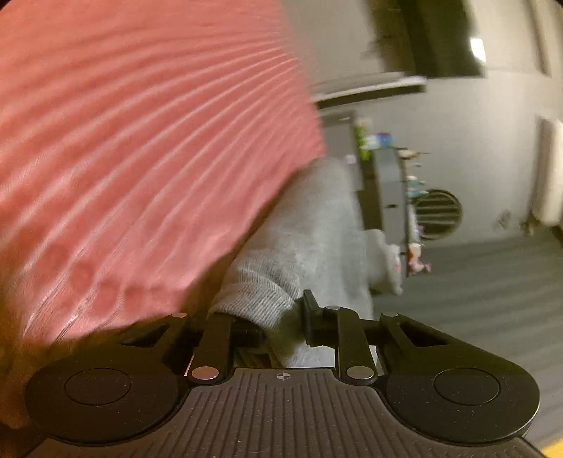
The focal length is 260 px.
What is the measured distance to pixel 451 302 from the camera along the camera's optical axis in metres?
1.55

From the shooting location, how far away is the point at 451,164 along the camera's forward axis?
1.57 m

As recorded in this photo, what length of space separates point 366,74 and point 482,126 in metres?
0.90

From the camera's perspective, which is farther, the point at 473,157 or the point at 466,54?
the point at 473,157

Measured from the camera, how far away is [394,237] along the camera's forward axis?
4.817 ft

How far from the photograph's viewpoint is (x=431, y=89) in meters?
1.35

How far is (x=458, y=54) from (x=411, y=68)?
370 mm

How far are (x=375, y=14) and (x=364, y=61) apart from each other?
37.2 centimetres

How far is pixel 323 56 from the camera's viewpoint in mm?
1507

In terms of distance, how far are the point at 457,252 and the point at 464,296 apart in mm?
466

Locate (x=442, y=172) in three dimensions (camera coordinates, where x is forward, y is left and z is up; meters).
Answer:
(1.617, -1.157, 0.452)

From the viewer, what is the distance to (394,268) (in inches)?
57.66

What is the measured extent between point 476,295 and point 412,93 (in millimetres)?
1447

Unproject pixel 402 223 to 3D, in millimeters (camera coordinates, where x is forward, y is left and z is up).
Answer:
(1549, -766, 76)

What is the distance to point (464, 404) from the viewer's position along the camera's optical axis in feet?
0.14

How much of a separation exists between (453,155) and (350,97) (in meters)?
0.83

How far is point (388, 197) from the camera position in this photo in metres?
1.52

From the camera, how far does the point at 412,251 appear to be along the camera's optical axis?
5.074 ft

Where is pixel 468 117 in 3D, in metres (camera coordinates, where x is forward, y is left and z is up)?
(1.352, -1.279, 0.800)

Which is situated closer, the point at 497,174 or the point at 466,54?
the point at 466,54

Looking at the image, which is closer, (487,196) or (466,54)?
(466,54)
